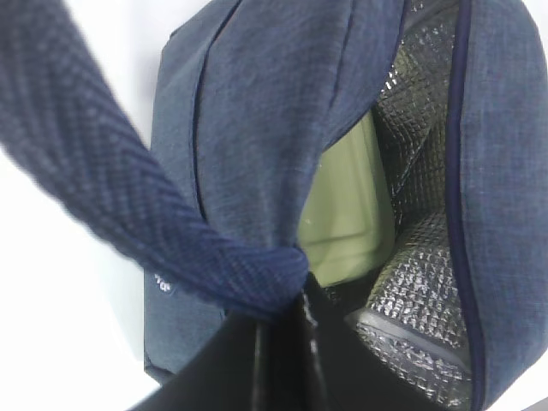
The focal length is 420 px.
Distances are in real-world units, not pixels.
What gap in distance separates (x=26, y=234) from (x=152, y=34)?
14.2 centimetres

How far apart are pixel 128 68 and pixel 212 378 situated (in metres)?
0.23

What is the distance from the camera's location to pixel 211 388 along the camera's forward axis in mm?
71

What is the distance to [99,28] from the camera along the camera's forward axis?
10.06 inches

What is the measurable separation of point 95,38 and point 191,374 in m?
0.24

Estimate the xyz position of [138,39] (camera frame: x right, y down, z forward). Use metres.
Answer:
(-0.085, -0.095, 0.265)

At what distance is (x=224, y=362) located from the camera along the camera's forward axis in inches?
3.13

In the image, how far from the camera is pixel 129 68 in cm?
25.9

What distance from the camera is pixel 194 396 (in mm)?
68

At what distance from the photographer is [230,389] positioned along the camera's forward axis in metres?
0.07

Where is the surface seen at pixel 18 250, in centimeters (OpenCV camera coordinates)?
(-13.3, 3.1, 22.2)

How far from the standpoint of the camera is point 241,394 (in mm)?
69

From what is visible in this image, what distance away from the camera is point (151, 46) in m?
0.27

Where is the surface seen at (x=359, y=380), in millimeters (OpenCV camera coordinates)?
(15, 33, 73)

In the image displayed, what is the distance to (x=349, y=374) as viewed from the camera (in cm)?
7.5
